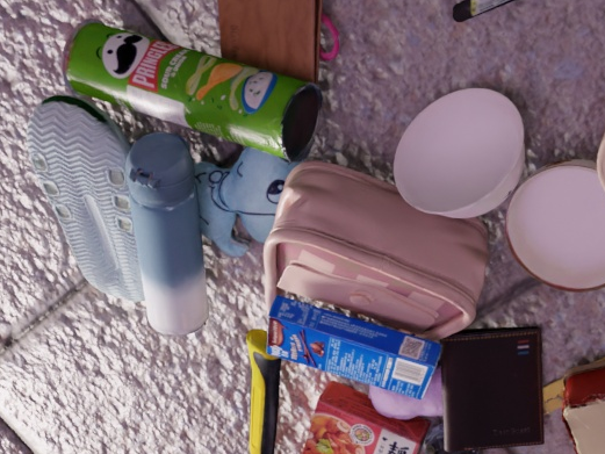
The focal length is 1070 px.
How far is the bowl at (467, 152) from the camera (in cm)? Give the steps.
Edges: (394, 153), (525, 152)
Actual size parallel to the image plane: about 11.1 cm
Size in pixels = sqrt((525 - 394)^2 + (153 - 152)^2) = 131 px
Distance from the camera = focal length * actual size / size in pixels = 1070 * 11.1 / 131 = 90.7 cm
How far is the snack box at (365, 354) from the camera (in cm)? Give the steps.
Edges: (268, 323), (434, 372)
Actual size parallel to the image plane: about 16.0 cm
Size in pixels = sqrt((434 - 268)^2 + (372 - 323)^2) = 173 px
Distance from the camera = focal length * actual size / size in pixels = 1070 * 16.0 / 173 = 99.0 cm
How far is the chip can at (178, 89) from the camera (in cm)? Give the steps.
Edges: (65, 55), (316, 127)
Actual size parallel to the image plane: about 23.1 cm
Size in pixels = sqrt((316 - 65)^2 + (127 - 55)^2) = 261 px
Distance from the camera = focal length * actual size / size in pixels = 1070 * 23.1 / 261 = 94.7 cm
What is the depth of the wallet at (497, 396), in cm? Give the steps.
Edges: (491, 328), (491, 448)
Actual size parallel to the image plane: about 11.4 cm
Size in pixels = 448 - 328 = 120 px
Distance from the camera = focal length * actual size / size in pixels = 1070 * 11.4 / 120 = 101.7 cm
